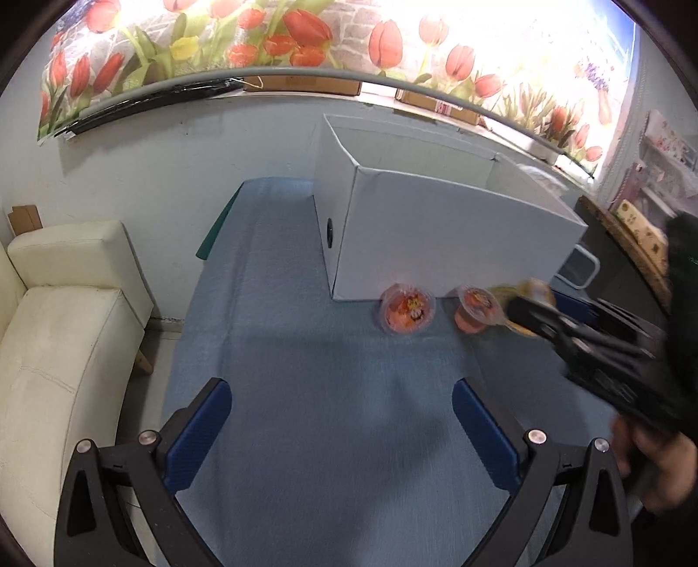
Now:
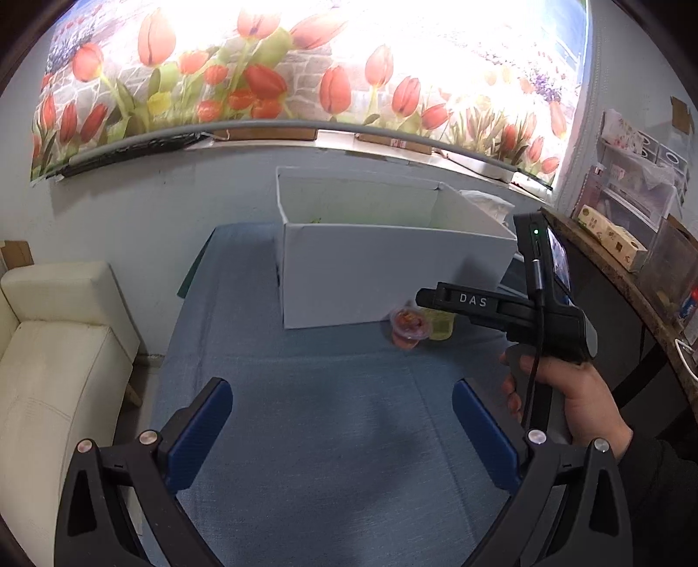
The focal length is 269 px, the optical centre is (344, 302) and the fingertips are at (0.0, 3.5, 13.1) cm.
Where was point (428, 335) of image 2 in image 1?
[500, 320]
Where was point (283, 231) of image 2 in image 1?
[353, 176]
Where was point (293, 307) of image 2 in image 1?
[348, 271]
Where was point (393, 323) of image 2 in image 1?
[461, 302]
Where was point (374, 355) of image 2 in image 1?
[439, 338]
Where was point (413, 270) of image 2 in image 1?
[478, 242]
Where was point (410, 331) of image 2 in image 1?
[481, 313]
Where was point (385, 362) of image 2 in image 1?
[451, 347]
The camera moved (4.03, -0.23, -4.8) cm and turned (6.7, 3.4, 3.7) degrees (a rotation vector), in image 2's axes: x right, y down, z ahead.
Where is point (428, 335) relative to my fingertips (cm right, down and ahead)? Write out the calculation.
In image 1: (500, 320)
Lens distortion: too large to triangulate
Estimated depth ≈ 26.4 cm
Right of the camera ≈ 8.6 cm
Down from the camera ≈ 3.4 cm
From the fingertips = (right, down, depth) - fingertips = (8.6, 3.4, 26.4) - (0.0, 3.5, 13.1) = (8.6, -0.1, 13.3) cm
Would closing now pinch that exact spot? no
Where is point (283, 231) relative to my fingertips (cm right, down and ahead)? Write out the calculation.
In image 1: (353, 176)
Lens distortion: small
With the camera's turn undone = (353, 176) rotated by (-6.7, -3.4, -3.7) degrees = (330, 213)
Disparity in x = 330 - 283 = 47 px
Pixels from centre = 330 - 344 = -14 px
Depth = (focal length * move right - pixels from centre * move ahead) / disparity = (269 * 4.03 - (-14) * (-4.8)) / 47 = (1084.07 - 67.2) / 47 = 1016.87 / 47 = 21.6 cm
Right of the camera ≈ -5.1 cm
Down from the camera ≈ -5.9 cm
From the fingertips = (right, down, depth) - fingertips = (-5.1, -5.9, 21.6) - (0.0, 3.5, 13.1) = (-5.1, -9.4, 8.5) cm
Would closing now pinch that exact spot? no
